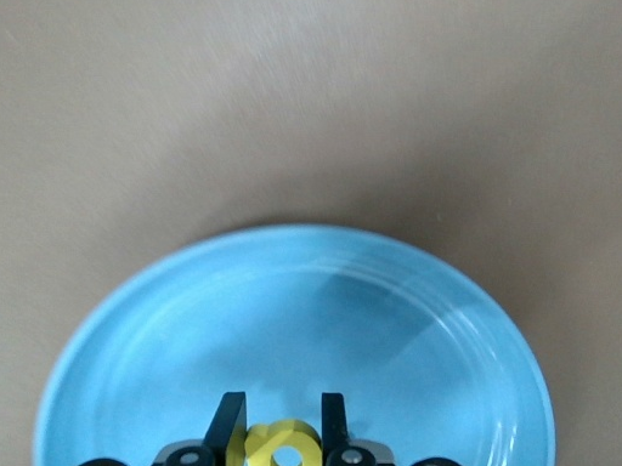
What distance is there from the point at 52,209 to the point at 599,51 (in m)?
0.21

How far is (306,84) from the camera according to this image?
173mm

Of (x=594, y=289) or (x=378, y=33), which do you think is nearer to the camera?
(x=378, y=33)

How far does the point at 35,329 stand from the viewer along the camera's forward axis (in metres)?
0.19

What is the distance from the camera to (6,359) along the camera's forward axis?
18.9 cm

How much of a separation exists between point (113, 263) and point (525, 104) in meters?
0.17

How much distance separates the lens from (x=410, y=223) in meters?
0.18

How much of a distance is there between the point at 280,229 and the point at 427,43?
0.284 feet

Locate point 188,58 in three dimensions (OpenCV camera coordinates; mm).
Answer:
(-44, -63, 170)

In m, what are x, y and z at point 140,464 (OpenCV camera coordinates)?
(-0.071, 0.096, 0.192)

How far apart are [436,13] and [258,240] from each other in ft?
0.34

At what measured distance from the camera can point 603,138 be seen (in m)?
0.18

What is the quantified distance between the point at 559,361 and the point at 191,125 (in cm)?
17.8

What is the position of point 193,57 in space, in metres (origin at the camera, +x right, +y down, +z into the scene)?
(-0.042, -0.063, 0.170)

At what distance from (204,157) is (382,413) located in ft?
0.41

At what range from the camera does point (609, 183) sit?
0.604 ft

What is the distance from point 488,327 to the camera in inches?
6.99

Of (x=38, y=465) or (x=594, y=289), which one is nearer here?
(x=38, y=465)

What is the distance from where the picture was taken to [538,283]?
19.1 centimetres

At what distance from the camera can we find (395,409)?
19.1 cm
